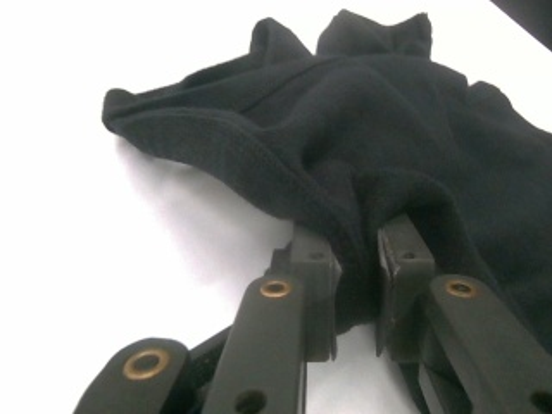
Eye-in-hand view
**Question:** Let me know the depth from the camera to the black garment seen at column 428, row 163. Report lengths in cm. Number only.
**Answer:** 18.0

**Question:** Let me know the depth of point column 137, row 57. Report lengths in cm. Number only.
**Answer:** 21.7

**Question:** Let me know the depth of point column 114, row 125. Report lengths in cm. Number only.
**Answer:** 17.5

